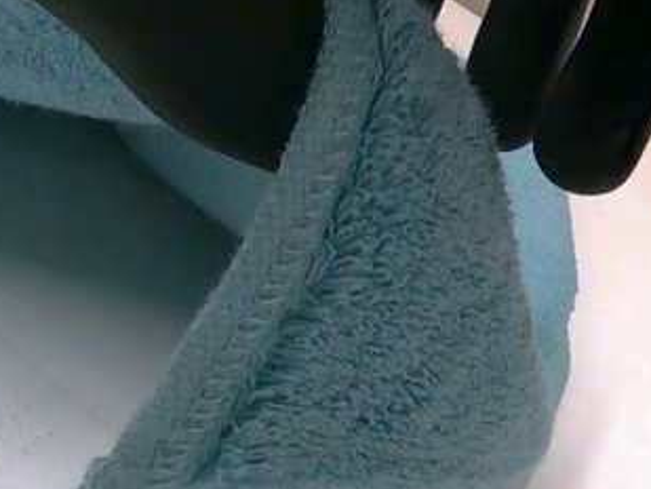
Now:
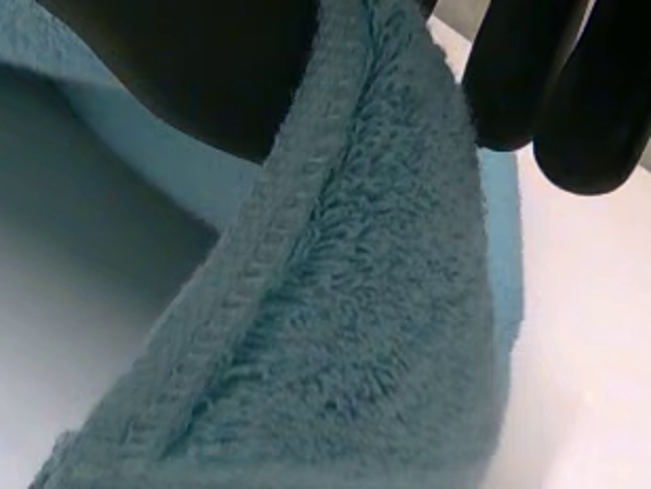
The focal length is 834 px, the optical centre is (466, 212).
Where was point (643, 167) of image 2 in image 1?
out of view
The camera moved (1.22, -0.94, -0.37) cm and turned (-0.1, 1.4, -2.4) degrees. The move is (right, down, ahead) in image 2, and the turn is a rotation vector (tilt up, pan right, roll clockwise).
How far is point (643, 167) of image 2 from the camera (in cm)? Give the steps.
Match in image 1: out of view, so can't triangulate
Depth by eye ≈ 67.3 cm
